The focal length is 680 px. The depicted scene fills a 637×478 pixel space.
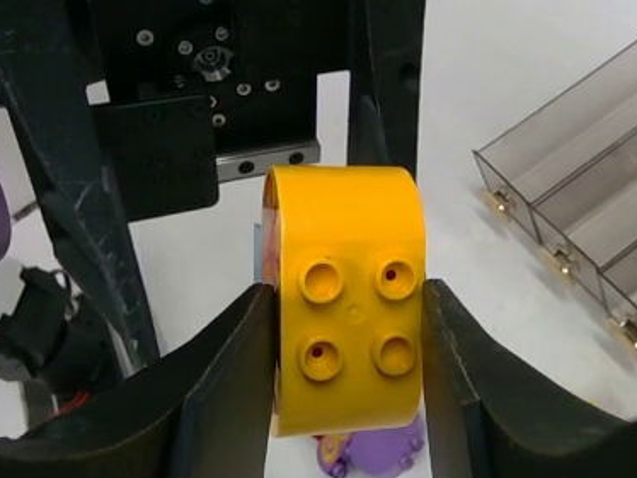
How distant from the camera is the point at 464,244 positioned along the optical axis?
600 millimetres

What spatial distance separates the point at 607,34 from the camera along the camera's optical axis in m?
0.663

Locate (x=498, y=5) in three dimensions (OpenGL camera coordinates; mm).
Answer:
(209, 272, -759)

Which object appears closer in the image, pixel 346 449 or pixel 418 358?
pixel 418 358

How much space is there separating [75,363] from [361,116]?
0.524 meters

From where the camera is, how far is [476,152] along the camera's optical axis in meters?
0.571

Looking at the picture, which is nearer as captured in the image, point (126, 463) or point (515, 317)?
point (126, 463)

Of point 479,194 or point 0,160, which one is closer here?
point 479,194

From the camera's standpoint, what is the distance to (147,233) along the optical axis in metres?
0.798

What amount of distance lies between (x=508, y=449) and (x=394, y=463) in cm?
45.3

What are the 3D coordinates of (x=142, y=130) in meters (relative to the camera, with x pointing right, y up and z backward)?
(-0.053, 0.033, -0.209)

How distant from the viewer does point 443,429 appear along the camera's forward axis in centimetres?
10.2

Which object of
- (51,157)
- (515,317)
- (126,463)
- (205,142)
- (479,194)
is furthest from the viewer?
(479,194)

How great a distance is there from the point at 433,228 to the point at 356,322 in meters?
0.494

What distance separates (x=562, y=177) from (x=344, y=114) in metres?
0.271

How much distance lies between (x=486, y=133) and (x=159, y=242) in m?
0.384

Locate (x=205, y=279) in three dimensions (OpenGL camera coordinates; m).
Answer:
(-0.116, -0.042, -0.715)

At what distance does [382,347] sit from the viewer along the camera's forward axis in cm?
14.0

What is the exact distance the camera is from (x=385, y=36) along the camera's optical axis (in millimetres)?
208

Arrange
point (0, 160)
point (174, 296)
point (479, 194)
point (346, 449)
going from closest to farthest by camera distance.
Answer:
1. point (346, 449)
2. point (479, 194)
3. point (174, 296)
4. point (0, 160)

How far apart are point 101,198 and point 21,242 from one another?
768mm

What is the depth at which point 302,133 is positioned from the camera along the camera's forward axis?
252 mm

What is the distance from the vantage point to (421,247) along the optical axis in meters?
0.142
